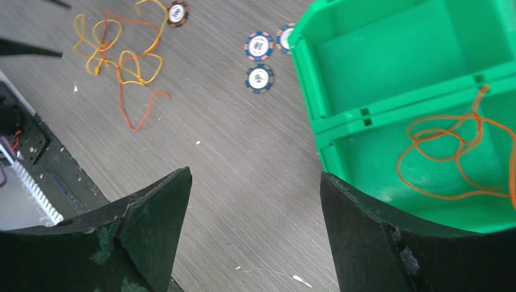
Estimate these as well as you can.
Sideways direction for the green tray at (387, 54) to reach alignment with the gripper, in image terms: left.
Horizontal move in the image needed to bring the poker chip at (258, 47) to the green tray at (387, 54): right.
